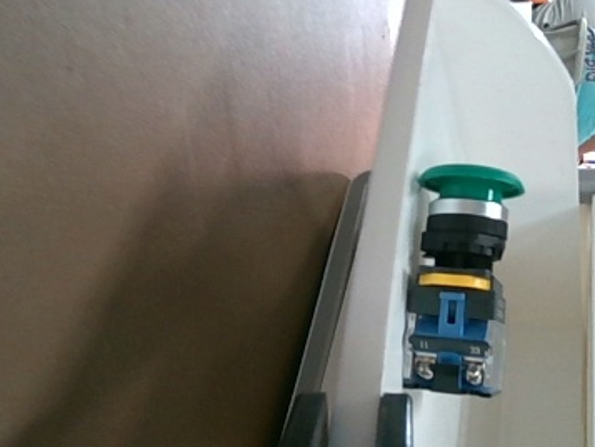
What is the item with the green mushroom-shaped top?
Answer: It is an industrial push button switch with a contact block and screw terminals.
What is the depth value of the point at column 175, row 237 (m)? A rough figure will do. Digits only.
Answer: 0.24
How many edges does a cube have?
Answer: Twelve edges.
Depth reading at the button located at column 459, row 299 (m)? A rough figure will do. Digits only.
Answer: 0.20
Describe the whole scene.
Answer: A push button switch with a green cap lies on its side on a white surface at the right. A brown surface with a soft shadow fills the left side, and dark gripper fingertips show at the bottom edge. Some partly visible clutter sits in the top right corner.
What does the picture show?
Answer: A close view of a green-capped push button switch on a white surface beside a broad brown surface, with gripper fingertips at the bottom.
